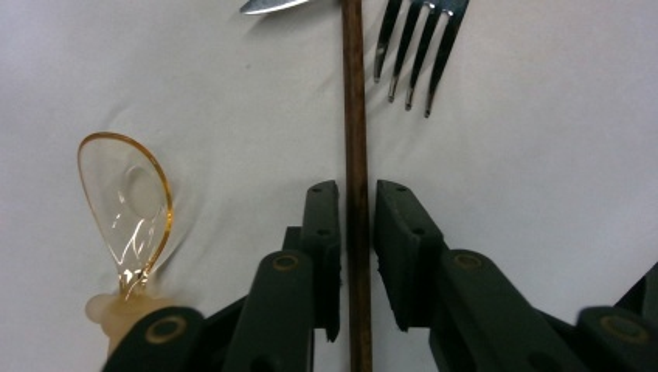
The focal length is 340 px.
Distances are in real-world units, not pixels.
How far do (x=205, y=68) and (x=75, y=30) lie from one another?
1.70 inches

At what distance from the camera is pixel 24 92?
0.353 feet

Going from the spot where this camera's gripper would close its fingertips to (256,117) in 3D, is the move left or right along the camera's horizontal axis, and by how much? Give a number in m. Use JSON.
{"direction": "left", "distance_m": 0.033}

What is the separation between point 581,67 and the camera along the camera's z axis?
0.110m

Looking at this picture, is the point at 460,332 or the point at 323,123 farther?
the point at 323,123

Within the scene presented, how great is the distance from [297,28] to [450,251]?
83 mm

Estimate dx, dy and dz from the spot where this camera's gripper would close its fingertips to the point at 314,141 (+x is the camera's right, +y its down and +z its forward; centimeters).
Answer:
(-1.4, -2.2, -0.4)

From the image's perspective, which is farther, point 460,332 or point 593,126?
point 593,126

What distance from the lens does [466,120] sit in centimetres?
11.0

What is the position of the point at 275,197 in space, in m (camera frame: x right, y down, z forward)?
(-0.017, 0.004, 0.110)

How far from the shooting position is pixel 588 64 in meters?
0.110

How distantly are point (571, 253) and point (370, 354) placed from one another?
0.076m

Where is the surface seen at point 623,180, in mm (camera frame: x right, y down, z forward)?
(98, -2, 112)

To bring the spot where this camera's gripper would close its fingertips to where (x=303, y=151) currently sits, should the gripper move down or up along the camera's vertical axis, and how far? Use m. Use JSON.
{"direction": "up", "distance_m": 0.019}

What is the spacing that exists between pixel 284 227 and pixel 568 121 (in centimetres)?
10.0

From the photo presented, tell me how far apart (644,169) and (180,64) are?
0.157m

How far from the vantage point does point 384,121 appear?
0.110 metres

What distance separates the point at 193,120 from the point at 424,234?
8.1 centimetres

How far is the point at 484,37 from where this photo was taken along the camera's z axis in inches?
4.29

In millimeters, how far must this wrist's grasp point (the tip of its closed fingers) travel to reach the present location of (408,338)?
48

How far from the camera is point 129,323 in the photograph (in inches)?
4.11

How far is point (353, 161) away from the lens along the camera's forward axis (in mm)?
107

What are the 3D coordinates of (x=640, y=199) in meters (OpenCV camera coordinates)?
(0.104, 0.004, 0.112)

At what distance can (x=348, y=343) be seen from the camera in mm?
114
